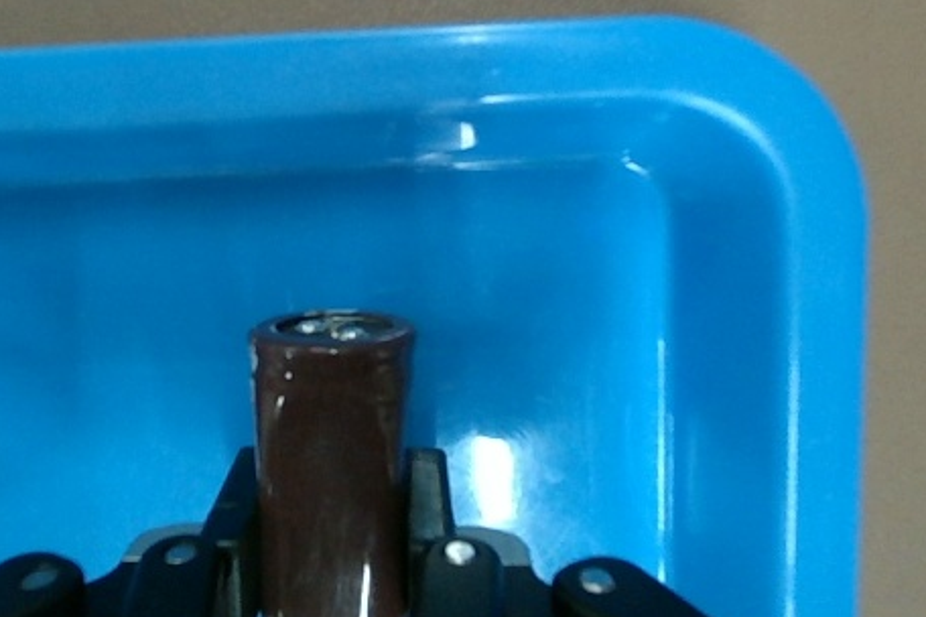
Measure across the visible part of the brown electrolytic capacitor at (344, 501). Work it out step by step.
Physical span: about 2.4 cm
Edges: (260, 501), (403, 501)
Span in pixels = 403 - 260 = 143 px
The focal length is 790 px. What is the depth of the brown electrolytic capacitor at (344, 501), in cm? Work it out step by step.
Depth = focal length * physical span / span in pixels = 790 * 2.4 / 143 = 13.3 cm
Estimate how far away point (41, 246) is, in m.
0.16
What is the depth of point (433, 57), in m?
0.13
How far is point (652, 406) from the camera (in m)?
0.17
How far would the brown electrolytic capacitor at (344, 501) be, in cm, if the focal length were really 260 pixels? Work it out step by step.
Depth = focal length * physical span / span in pixels = 260 * 2.4 / 143 = 4.4 cm
